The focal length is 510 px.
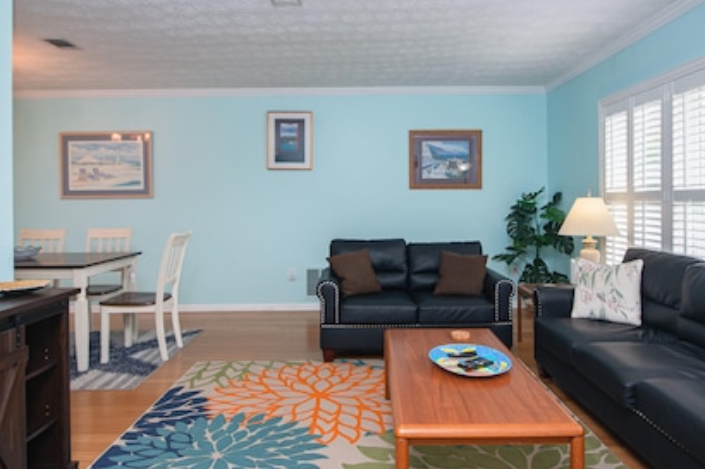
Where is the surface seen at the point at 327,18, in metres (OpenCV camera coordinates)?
(-0.17, -1.55, 3.54)

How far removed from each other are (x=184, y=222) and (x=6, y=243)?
327 centimetres

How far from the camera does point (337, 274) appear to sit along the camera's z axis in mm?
4474

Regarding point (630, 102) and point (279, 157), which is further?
point (279, 157)

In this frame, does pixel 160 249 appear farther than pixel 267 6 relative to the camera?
Yes

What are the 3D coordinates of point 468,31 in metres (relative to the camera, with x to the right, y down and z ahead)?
(0.90, -1.57, 3.78)

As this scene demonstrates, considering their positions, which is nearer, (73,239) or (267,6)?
(267,6)

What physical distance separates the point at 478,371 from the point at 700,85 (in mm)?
2415

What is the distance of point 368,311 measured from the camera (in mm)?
4087

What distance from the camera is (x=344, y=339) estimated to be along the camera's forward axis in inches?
160

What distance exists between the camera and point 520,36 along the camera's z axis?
154 inches

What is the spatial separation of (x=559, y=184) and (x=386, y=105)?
2.09 meters

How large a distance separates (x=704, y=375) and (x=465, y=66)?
11.0 ft

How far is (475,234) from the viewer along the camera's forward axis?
18.8 feet

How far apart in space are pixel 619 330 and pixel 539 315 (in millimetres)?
591

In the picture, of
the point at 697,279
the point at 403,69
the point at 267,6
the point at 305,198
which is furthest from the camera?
the point at 305,198

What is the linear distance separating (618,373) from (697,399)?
446 millimetres

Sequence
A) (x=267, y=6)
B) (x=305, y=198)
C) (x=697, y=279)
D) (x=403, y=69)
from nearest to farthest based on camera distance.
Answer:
(x=697, y=279), (x=267, y=6), (x=403, y=69), (x=305, y=198)

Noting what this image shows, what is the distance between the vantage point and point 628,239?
410 cm

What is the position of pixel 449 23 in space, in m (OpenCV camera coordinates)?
(0.72, -1.55, 3.61)

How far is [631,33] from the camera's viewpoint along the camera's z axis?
12.3 feet

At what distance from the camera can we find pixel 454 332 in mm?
3184

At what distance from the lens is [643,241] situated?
3.90 m
